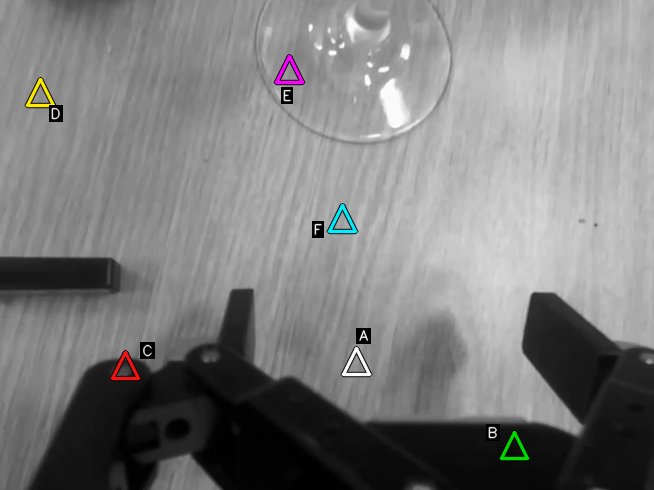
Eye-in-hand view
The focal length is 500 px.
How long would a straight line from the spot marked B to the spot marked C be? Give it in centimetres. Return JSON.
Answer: {"estimate_cm": 7.9}
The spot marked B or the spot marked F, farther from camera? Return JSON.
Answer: {"estimate": "spot marked F"}
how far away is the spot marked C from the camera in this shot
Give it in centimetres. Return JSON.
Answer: {"estimate_cm": 10.6}
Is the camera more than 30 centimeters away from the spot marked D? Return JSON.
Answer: {"estimate": false}
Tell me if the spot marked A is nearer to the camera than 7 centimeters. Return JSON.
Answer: {"estimate": false}
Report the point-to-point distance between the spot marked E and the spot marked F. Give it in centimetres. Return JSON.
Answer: {"estimate_cm": 6.0}
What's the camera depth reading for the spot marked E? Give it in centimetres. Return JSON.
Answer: {"estimate_cm": 18.5}
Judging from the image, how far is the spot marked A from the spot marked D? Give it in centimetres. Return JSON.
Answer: {"estimate_cm": 14.2}
